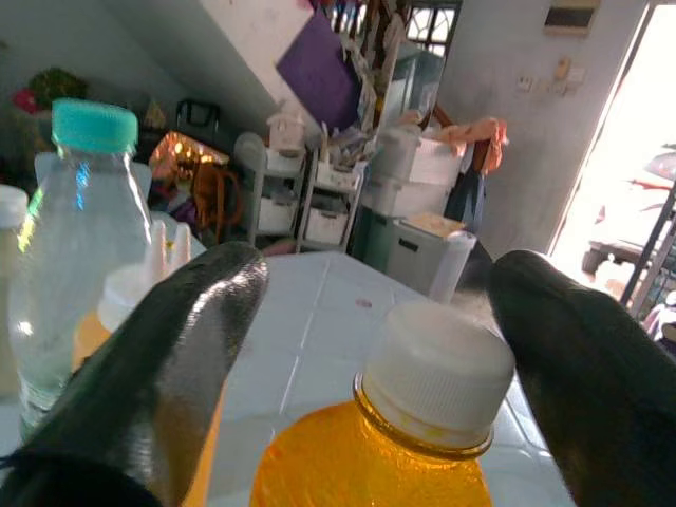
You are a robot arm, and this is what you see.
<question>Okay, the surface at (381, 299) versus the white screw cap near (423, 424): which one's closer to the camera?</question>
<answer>The white screw cap near (423, 424).</answer>
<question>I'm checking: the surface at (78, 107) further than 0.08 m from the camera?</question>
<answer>Yep.</answer>
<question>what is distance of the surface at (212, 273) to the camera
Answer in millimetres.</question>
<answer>79 mm.</answer>
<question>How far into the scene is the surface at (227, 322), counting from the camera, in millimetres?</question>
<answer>80 mm.</answer>
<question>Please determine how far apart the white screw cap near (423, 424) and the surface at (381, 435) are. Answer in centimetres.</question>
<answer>0.9 cm.</answer>
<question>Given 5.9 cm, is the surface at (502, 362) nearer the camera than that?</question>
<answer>Nope.</answer>
